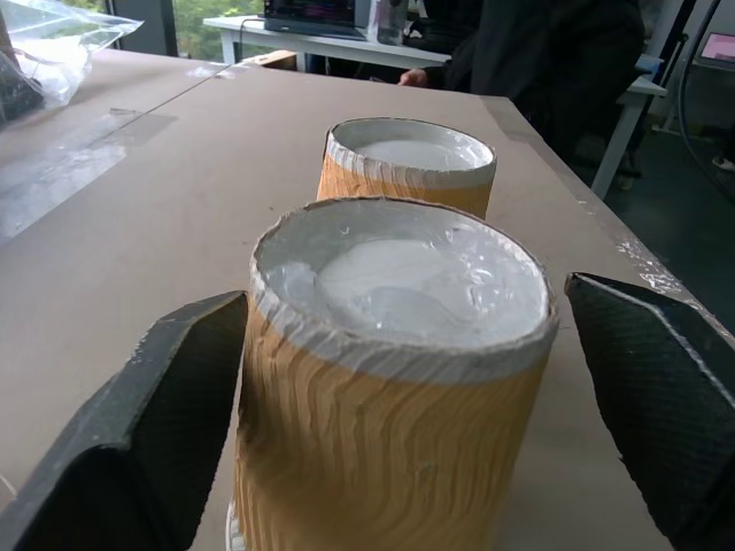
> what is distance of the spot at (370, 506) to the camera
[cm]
7.0 cm
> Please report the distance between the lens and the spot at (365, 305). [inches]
2.8 in
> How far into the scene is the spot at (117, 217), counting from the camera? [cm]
24.1 cm
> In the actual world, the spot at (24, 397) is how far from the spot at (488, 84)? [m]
0.738 m
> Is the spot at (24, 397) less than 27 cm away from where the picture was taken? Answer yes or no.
yes
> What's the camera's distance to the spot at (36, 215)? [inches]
9.2 in
